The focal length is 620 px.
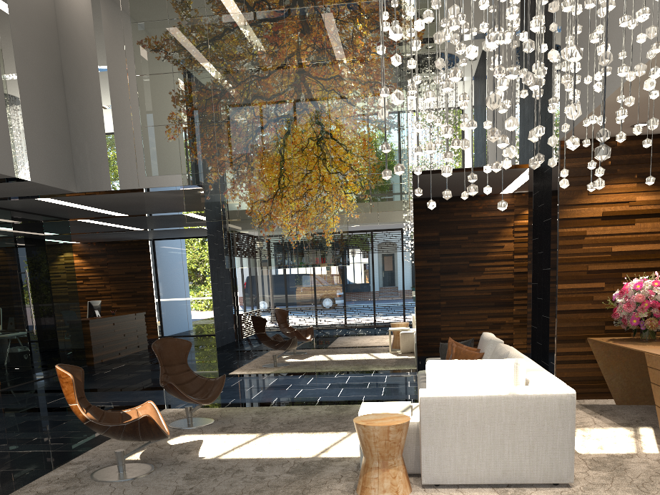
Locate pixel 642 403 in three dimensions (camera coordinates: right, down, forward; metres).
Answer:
(3.32, 1.61, 6.30)

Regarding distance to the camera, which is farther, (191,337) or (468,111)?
(191,337)

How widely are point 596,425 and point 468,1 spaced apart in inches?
215

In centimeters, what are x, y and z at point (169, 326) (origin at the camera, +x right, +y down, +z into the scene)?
(-472, 230, 1823)

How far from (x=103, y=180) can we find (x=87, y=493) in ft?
18.2

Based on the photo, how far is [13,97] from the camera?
310 inches

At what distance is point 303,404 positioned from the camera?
7.23 meters

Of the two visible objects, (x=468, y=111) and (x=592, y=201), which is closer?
(x=592, y=201)

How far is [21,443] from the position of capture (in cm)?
593

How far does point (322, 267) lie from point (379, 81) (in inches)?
94.0

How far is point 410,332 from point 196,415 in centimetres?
311

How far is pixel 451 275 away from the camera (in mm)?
11194

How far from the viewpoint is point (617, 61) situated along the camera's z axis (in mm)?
5083

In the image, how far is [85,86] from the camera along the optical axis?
903 centimetres

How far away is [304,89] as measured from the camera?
771cm

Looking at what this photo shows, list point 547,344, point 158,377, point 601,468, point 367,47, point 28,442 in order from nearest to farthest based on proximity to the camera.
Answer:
point 601,468
point 28,442
point 547,344
point 367,47
point 158,377

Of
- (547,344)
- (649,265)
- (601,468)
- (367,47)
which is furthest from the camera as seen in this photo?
(367,47)

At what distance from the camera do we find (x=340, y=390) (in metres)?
8.03

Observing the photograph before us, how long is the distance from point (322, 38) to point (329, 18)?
0.22 metres

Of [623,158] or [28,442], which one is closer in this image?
[28,442]

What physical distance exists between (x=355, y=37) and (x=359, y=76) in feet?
1.33

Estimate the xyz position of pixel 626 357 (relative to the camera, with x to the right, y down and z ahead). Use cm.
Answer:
(312, 113, 634)

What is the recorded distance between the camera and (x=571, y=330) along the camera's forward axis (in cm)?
677
